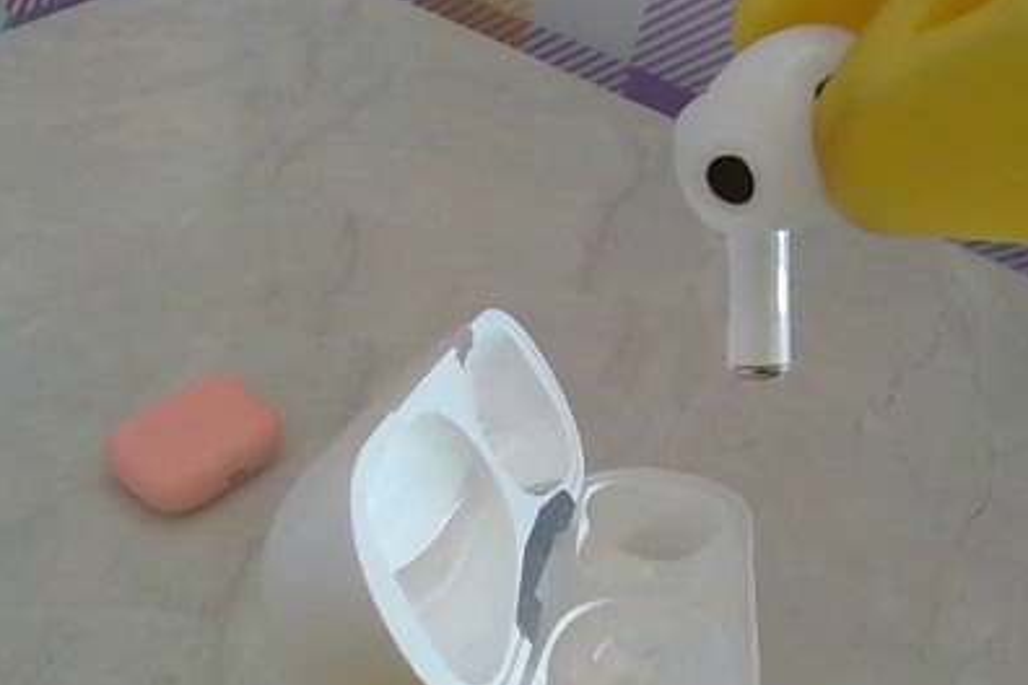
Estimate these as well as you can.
Q: The pink case seen at 211,434 gets reached by a sideways scan starting at the image centre if the scan goes which way, right or left?
Options: left | right
A: left
Q: The arm nudges the lid directly toward the white stemmed plastic earbud seen at 748,167. In which image direction does the lid move, left or right?
Options: left | right
A: right
Q: Suppose the image is mirrored top-to-bottom; is the lid then positioned lower in it than the white stemmed plastic earbud seen at 748,167?
Options: no | yes
A: no
Q: A gripper sweeps horizontally across the image from the left edge to the right edge. Which does it pass first, the white stemmed plastic earbud seen at 748,167 or the lid?
Options: the lid | the white stemmed plastic earbud
A: the lid
